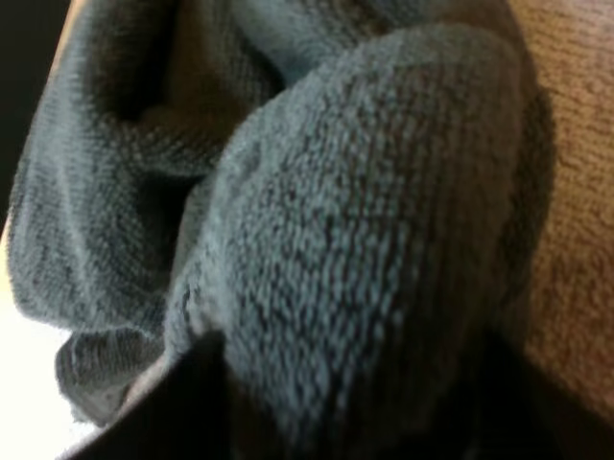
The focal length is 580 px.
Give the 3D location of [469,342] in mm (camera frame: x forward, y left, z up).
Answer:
(104, -28, -18)

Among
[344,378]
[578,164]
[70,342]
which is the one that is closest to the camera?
[344,378]

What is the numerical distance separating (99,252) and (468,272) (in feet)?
0.355

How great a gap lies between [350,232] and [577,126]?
0.060m

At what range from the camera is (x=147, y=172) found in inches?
6.10

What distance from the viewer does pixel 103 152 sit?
15.2cm

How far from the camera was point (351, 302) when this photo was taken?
9.9 cm

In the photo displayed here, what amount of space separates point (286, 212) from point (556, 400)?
0.055 metres

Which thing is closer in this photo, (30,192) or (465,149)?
(465,149)

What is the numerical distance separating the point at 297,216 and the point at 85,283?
0.370ft

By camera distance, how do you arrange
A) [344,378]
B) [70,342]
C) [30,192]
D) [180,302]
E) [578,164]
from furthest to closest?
1. [70,342]
2. [30,192]
3. [180,302]
4. [578,164]
5. [344,378]

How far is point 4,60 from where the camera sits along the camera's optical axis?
0.370m

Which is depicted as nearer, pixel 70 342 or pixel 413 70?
pixel 413 70

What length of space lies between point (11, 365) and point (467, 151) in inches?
13.09

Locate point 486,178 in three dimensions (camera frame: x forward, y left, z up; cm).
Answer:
(10.6, -3.1, 1.1)

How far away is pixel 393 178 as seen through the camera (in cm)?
10.2

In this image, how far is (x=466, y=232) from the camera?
10.2 centimetres

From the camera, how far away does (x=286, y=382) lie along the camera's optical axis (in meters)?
0.101

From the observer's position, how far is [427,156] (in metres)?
0.103

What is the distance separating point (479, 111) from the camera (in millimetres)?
109

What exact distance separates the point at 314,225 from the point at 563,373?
6.4cm

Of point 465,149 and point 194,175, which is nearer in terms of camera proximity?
point 465,149

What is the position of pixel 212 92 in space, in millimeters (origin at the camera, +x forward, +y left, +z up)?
(164, 28, 41)
